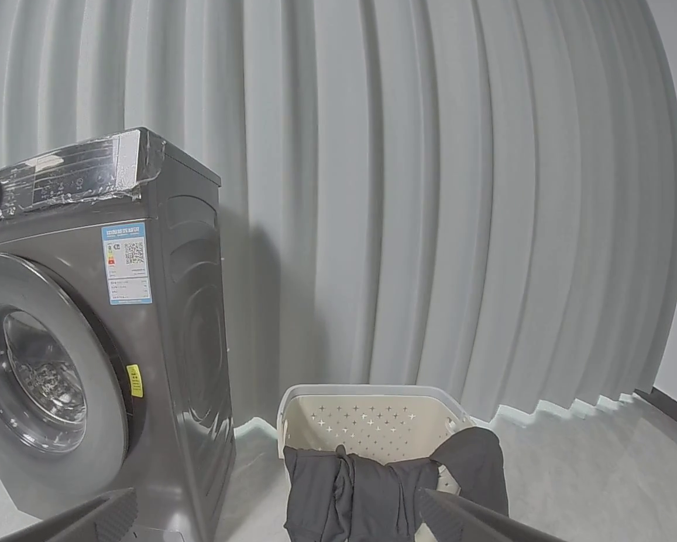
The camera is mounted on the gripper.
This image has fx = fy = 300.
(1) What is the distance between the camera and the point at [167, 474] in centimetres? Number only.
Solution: 38.9
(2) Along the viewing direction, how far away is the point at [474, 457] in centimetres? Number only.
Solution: 43.0
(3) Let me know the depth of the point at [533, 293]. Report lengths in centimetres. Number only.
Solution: 113.1
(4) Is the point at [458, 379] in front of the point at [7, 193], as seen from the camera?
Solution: no
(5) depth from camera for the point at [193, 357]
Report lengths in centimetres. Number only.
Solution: 48.6
